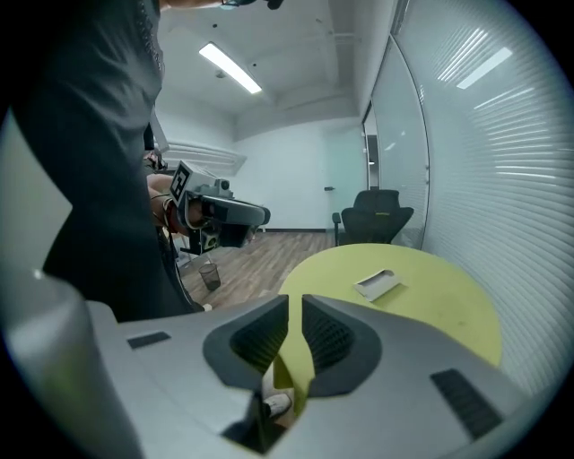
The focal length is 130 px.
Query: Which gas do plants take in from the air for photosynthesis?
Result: Carbon dioxide
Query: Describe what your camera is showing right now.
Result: My gripper's jaws are in front of a round table in an office-like room, with a person in dark clothes standing on the left.
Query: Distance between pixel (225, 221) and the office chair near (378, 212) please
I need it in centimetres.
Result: 89 cm.
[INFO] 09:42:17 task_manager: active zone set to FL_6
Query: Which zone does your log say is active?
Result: FL_6
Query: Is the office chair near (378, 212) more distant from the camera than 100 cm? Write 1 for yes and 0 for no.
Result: 0
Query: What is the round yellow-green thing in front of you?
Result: It is a table with a round top.
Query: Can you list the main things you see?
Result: Table, small tray, chair, person, handheld gripper, bin
